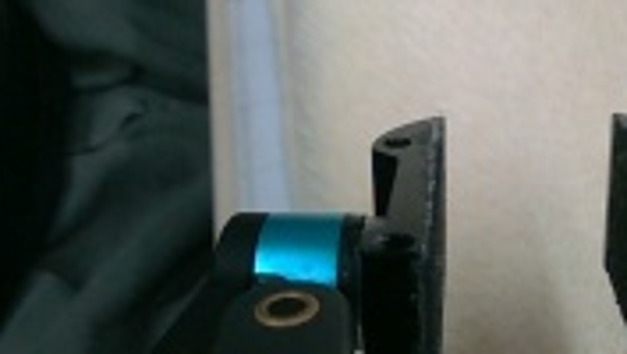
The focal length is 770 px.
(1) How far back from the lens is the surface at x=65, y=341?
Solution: Roughly 254 mm.
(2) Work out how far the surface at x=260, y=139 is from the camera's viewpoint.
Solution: Close to 194 mm.
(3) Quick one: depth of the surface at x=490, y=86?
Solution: I'd say 182 mm.
